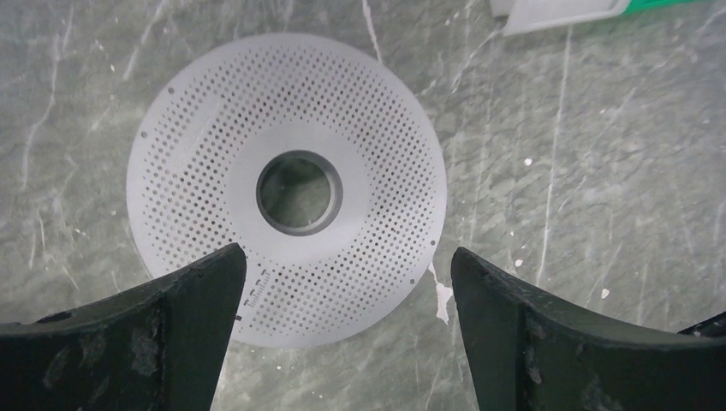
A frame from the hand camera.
1. does the gripper need to shift right to line up with the grey perforated spool disc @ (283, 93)
Write 1 for yes and 0 for no.
0
2. What's the z-distance of the grey perforated spool disc from the camera?
9.0 inches
